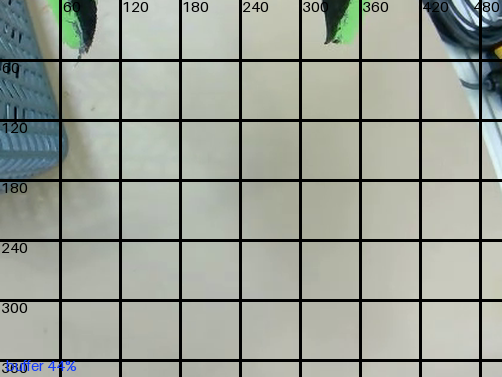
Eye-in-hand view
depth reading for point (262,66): 0.315 m
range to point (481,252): 0.321 m
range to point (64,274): 0.319 m
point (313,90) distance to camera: 0.316 m
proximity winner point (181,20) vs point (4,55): point (4,55)
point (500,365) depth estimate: 0.326 m
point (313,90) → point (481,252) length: 0.191 m
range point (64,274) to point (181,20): 0.221 m
